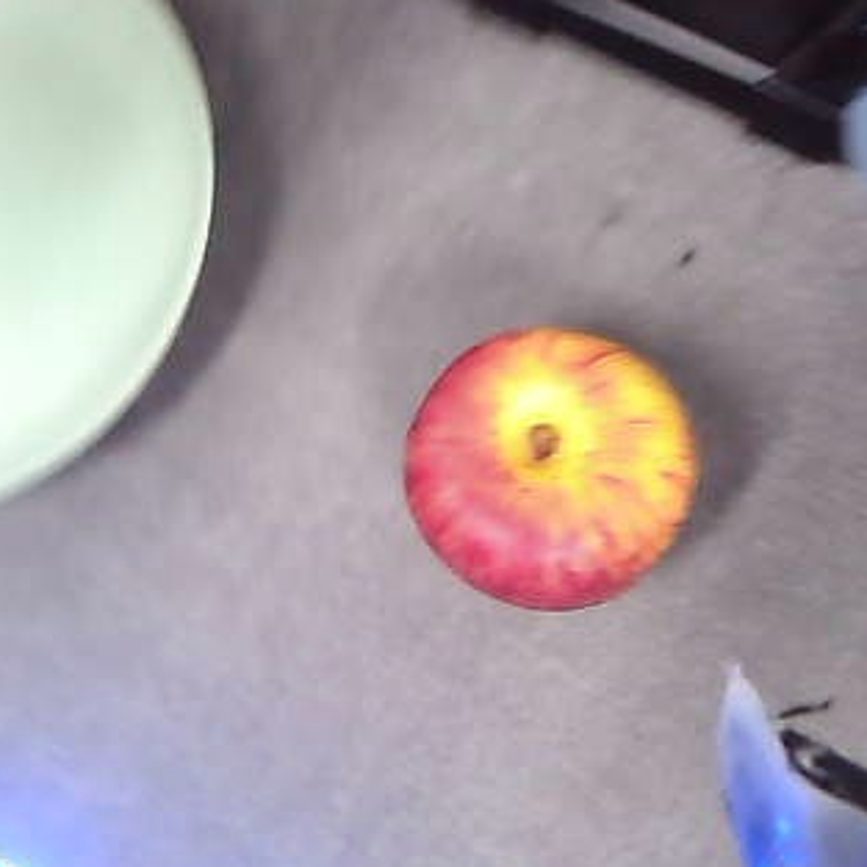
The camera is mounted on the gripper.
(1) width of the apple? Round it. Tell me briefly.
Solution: Measured across, the apple comes to 3 inches.
